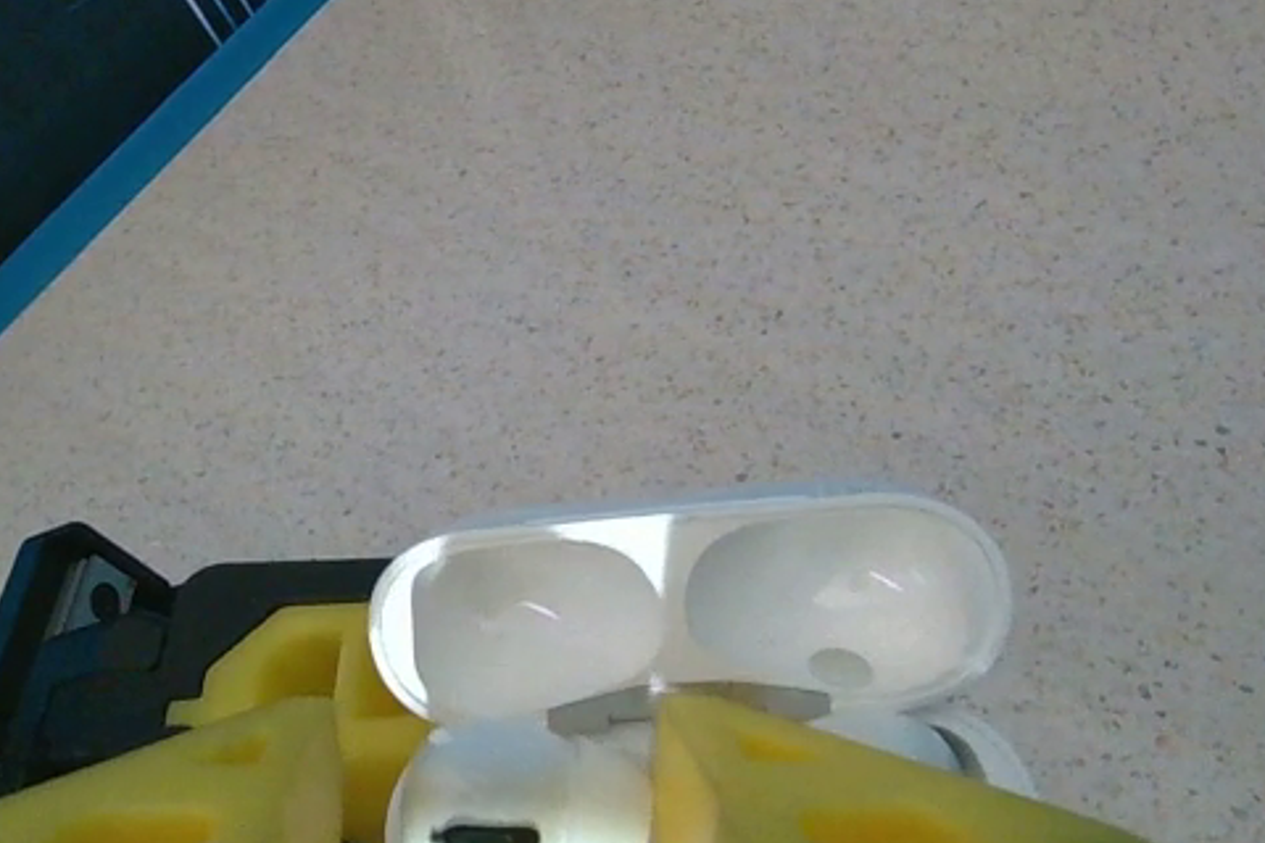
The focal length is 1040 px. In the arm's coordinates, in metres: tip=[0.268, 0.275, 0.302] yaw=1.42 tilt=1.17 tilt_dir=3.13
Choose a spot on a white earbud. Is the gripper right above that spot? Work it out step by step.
White earbud: at (491, 836)
Going straight down, the gripper lands at: (506, 759)
Gap right in the image ≈ -0.003 m
Gap up in the image ≈ -0.006 m
Image right, in the arm's axes = (cos(yaw), sin(yaw)) = (cos(1.42), sin(1.42)) = (0.150, 0.989)
Image up, in the arm's axes = (-sin(yaw), cos(yaw)) = (-0.989, 0.150)
Move = gap right · image right + gap up · image up = -0.003 · (0.150, 0.989) + (-0.006) · (-0.989, 0.150) = (0.005, -0.004) m
New position = tip + move = (0.268, 0.275) + (0.005, -0.004) = (0.273, 0.271) m
Distance to move = √(0.005² + (-0.004)²) = 0.006 m
Lined up (within 0.02 m)? 0.006 < 0.02, so yes
